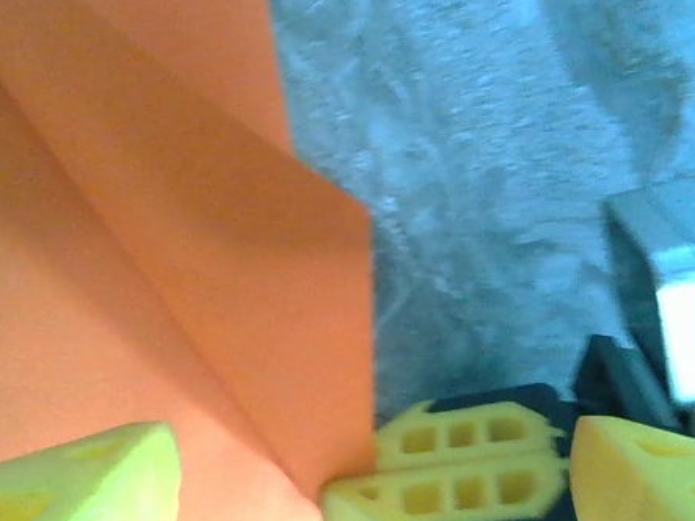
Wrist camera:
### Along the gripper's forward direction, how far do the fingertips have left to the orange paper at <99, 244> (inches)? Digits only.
1.8

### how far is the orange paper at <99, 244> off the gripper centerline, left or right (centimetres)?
left: 5.8

